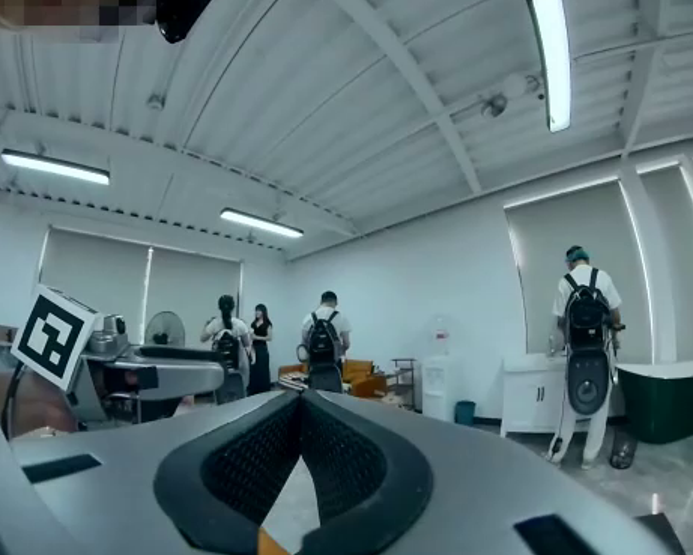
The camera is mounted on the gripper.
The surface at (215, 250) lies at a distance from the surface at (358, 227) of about 2.41 m.
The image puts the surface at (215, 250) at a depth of 3.43 m.
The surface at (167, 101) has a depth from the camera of 1.07 m.
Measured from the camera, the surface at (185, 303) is 3.03 m away.
